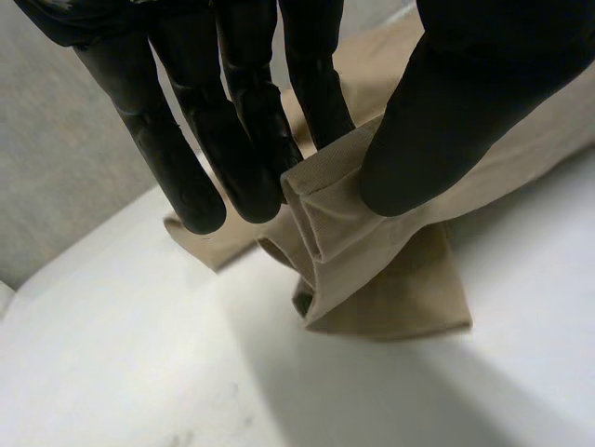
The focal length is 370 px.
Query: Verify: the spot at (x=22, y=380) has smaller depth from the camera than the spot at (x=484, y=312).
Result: no
